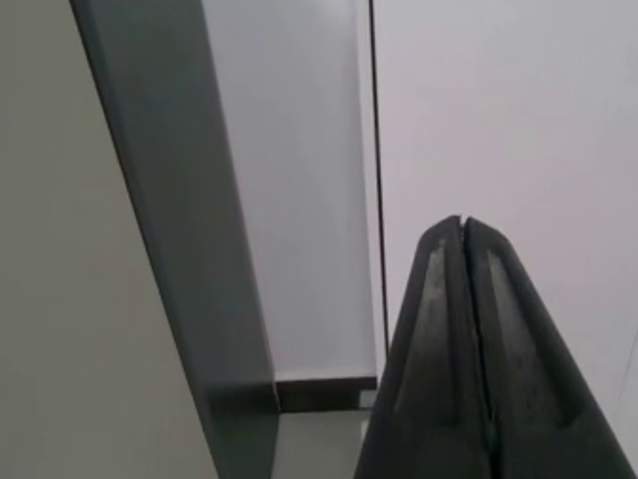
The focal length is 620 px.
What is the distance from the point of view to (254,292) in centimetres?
80.8

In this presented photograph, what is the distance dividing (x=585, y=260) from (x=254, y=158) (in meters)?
0.399

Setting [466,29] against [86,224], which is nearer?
[466,29]

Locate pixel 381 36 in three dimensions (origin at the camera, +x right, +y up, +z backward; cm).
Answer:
(3.9, 12.5, -39.3)

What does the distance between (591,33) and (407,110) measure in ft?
0.414

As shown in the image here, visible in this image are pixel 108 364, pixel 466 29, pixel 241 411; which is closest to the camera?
pixel 466 29

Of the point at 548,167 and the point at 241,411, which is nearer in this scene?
the point at 548,167

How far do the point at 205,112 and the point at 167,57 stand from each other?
0.102 metres

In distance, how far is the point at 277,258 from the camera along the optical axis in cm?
80.7

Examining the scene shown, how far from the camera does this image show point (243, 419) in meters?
0.722

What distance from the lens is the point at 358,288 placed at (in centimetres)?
82.1

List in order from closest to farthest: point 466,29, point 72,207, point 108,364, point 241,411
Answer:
point 466,29, point 72,207, point 108,364, point 241,411

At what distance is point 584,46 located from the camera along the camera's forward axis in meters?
0.385

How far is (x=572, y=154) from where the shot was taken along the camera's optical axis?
0.426 meters

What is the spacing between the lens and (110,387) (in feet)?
1.903

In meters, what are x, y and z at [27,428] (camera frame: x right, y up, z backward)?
(-0.269, -0.178, -0.621)

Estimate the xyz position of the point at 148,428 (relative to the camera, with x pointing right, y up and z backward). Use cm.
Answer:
(-15.9, -17.9, -60.9)

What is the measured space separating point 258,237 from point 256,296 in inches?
3.13

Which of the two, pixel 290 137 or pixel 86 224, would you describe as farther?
pixel 290 137

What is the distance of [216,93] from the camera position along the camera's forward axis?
0.672 m

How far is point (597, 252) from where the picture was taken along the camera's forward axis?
47.1cm

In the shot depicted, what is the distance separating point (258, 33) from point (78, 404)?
394mm

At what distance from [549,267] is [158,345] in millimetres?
331
